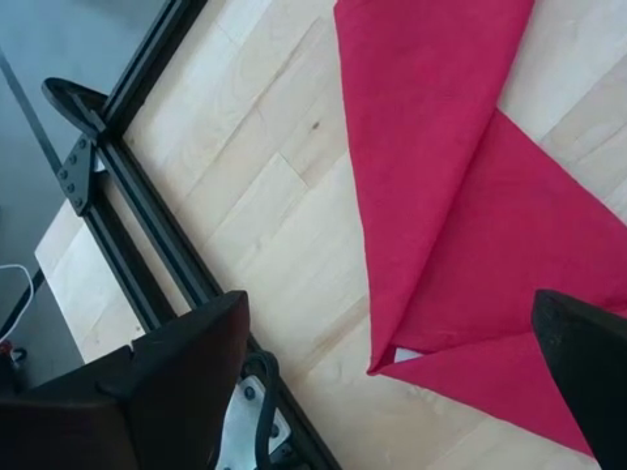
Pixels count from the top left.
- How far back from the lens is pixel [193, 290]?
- 0.346 meters.
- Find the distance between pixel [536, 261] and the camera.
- 0.221 meters.
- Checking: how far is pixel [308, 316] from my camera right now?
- 0.309 meters.
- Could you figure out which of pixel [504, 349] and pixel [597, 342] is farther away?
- Pixel [504, 349].
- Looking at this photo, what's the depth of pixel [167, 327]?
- 0.086 meters.
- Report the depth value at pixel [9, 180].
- 2.478 meters.
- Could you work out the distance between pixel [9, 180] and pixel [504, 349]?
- 2.884 meters.
